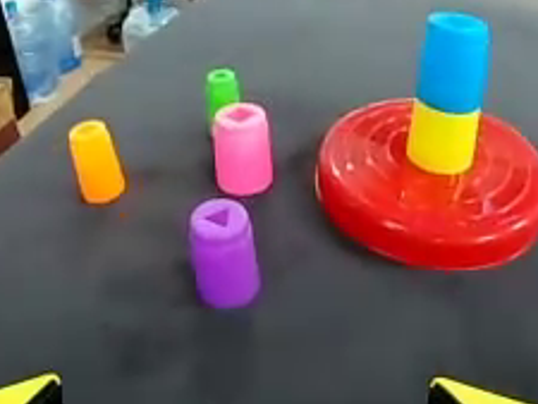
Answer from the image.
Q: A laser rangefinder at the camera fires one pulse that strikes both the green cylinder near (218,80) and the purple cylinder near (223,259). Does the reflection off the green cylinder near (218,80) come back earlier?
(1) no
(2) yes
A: (1)
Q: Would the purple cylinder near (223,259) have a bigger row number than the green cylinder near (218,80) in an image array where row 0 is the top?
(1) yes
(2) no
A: (1)
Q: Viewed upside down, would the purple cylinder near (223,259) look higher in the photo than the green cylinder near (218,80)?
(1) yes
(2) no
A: (1)
